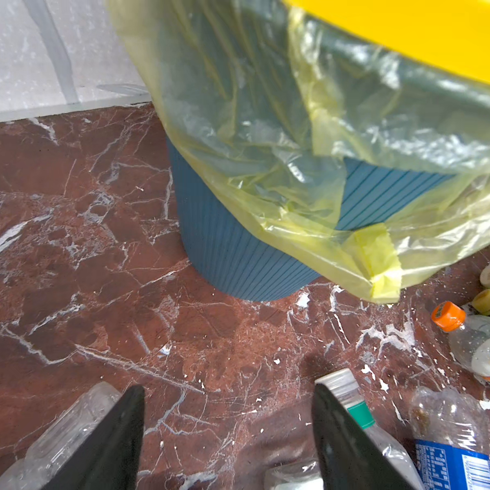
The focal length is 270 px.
1. Does the robot need to move its hand up or down, as its camera sees things, to point at the blue label?
Should be down.
2. How far in front of the tool tip does the blue label sit along the tool axis, ignoring sideways offset? [centimetres]
Roughly 7.0cm ahead of the tips.
3. Measure the sideways offset of the blue label from the jaws. [centimetres]
Roughly 20.2cm right.
